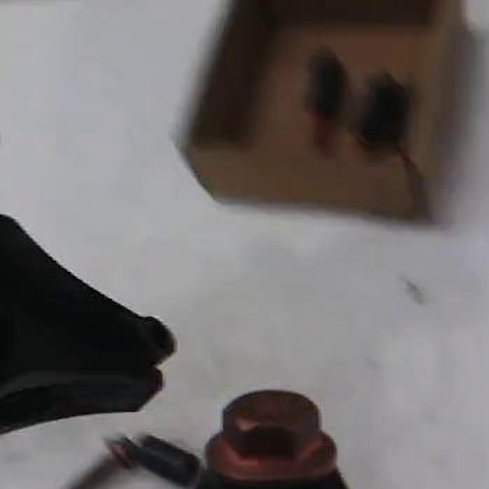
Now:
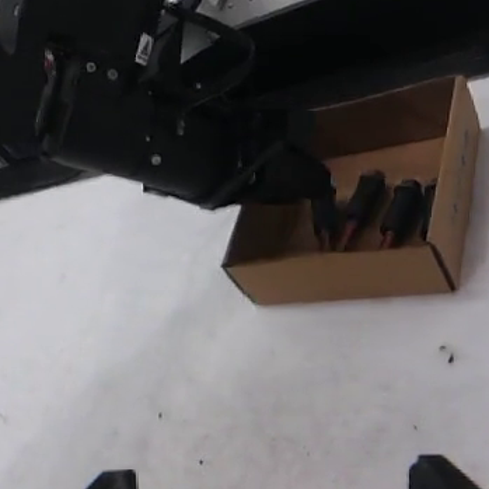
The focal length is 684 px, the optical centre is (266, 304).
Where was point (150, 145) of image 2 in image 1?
moved
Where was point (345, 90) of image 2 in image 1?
out of view
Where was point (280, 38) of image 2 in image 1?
out of view
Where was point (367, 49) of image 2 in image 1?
out of view
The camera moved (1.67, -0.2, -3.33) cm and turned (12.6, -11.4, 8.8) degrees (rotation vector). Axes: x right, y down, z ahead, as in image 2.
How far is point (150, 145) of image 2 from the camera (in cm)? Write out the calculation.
In image 1: it moved, so can't triangulate
Depth by eye ~ 36.2 cm
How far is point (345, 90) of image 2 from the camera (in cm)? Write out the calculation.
In image 1: out of view, so can't triangulate
Depth by eye ~ 59.2 cm
